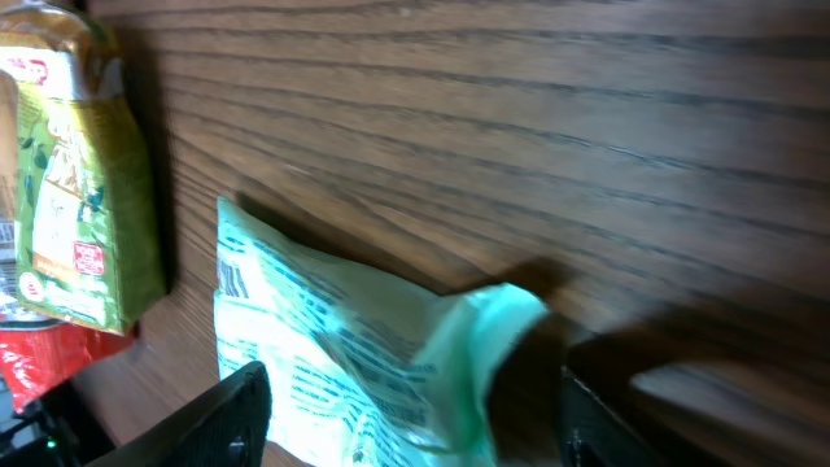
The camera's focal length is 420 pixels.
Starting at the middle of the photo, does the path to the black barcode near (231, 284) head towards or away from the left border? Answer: towards
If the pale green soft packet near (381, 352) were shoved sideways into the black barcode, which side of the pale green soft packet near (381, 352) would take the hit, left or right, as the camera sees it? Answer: left
